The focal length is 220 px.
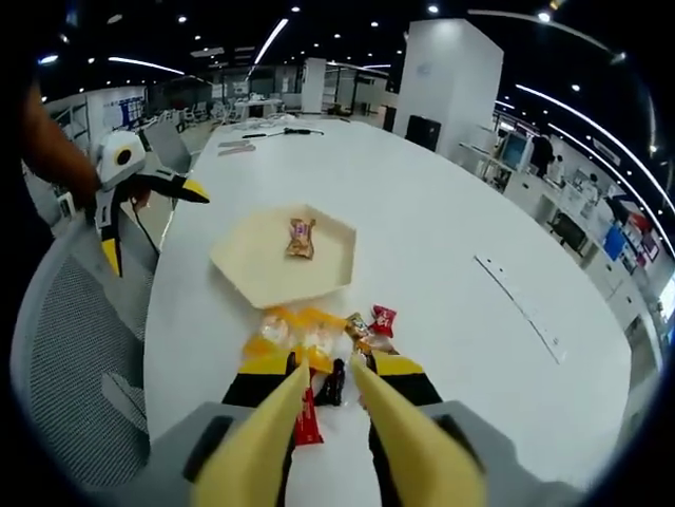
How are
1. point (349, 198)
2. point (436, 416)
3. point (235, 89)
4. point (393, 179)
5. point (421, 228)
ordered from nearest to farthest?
point (436, 416) < point (421, 228) < point (349, 198) < point (393, 179) < point (235, 89)

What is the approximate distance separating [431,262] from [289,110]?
21.285ft

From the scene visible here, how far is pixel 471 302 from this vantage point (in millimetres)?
301

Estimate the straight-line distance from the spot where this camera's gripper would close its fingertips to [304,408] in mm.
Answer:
100

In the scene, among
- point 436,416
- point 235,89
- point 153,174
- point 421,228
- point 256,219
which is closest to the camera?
point 436,416

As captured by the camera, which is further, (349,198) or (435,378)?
(349,198)

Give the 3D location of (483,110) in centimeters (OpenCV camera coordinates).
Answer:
(208.8, -203.6, 206.5)

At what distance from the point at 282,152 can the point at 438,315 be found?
72.9 centimetres

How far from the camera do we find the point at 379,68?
4581 mm

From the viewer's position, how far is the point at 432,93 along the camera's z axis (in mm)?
2102

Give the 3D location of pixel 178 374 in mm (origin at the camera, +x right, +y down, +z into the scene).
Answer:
(-173, 132, 178)

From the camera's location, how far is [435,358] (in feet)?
0.756

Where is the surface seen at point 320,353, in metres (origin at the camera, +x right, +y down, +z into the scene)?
(-0.014, 0.099, 0.213)

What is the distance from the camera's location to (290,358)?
0.318 feet

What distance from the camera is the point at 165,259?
0.301 meters

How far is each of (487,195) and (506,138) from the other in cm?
179.6

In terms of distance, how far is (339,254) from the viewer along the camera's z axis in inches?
13.52

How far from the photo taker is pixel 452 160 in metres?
2.443

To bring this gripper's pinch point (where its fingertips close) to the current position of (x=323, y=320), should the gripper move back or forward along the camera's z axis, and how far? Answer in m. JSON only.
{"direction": "forward", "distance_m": 0.119}

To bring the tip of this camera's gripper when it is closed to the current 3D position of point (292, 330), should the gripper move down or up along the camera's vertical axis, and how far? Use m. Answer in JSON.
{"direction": "down", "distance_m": 0.024}

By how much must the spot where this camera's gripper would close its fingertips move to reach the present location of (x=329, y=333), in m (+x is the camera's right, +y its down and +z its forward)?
(-0.016, 0.029, 0.108)

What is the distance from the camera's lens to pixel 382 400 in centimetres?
6.5

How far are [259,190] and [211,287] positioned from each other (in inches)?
11.68

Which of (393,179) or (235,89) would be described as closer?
(393,179)

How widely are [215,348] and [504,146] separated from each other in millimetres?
2725

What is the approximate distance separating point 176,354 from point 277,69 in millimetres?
6963

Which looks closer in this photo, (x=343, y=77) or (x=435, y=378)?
(x=435, y=378)
